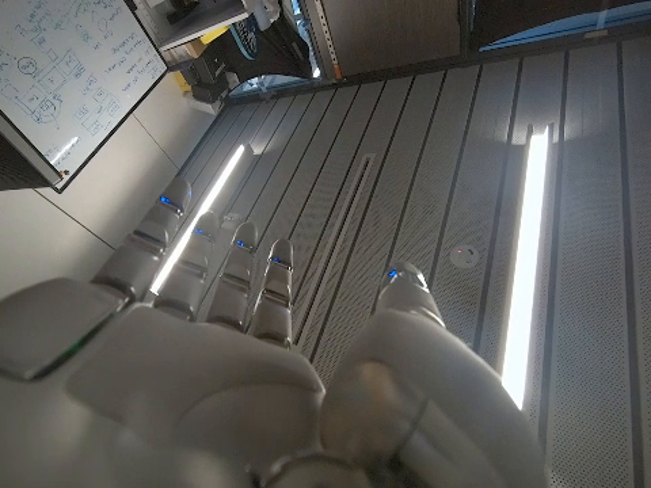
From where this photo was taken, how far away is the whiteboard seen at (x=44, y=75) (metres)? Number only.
1.48
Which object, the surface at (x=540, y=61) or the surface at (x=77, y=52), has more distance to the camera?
surface at (x=540, y=61)
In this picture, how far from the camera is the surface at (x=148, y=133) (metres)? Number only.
2.25
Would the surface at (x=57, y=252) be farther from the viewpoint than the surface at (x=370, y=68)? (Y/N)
N
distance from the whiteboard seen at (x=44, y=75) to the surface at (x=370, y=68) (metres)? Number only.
2.10
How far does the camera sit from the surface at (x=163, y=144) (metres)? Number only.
2.38
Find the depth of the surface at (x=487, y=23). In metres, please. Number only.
1.98
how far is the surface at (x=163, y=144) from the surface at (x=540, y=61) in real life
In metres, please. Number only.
2.62
